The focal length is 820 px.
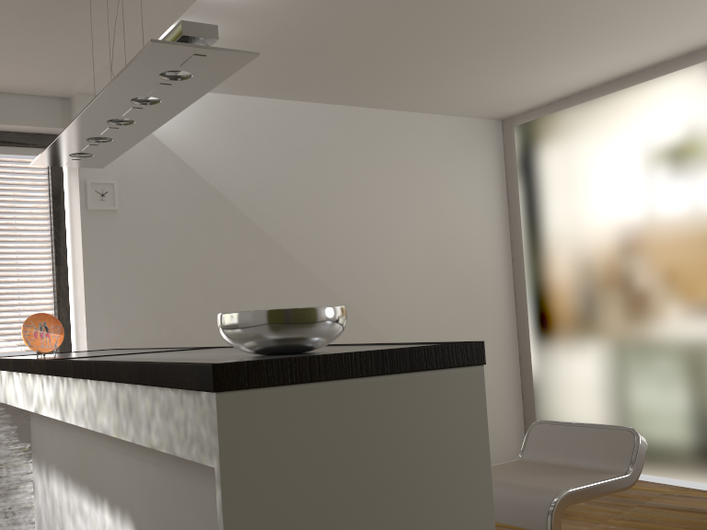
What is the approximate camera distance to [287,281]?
217 inches

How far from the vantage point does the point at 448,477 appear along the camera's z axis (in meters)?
1.77

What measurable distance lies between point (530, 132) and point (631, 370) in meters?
1.98

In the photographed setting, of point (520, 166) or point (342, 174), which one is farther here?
point (520, 166)

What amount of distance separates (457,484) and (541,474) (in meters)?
0.58

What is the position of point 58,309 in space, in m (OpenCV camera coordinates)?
(-1.81, 0.27, 4.94)

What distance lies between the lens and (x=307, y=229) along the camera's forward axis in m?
5.64

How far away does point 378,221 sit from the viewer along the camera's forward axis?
5966 millimetres

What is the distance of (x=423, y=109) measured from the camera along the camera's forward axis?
6159mm

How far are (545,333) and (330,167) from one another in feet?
6.91

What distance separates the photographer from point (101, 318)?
4811mm

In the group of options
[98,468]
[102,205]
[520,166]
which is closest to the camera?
[98,468]

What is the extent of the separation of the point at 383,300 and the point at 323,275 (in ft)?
1.73

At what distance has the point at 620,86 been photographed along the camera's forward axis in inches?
226

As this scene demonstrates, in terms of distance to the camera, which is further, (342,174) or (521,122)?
(521,122)

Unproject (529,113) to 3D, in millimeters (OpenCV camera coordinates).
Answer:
(1368, -1175, 6443)

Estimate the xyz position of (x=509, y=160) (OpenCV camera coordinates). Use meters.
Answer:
(1.25, -0.84, 6.64)

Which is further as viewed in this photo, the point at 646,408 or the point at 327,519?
the point at 646,408

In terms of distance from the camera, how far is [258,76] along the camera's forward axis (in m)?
5.08

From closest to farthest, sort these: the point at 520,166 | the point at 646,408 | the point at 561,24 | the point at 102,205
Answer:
1. the point at 561,24
2. the point at 102,205
3. the point at 646,408
4. the point at 520,166

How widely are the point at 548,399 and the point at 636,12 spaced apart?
2997 millimetres

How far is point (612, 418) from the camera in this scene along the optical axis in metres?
5.78

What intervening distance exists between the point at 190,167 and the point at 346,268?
1319mm
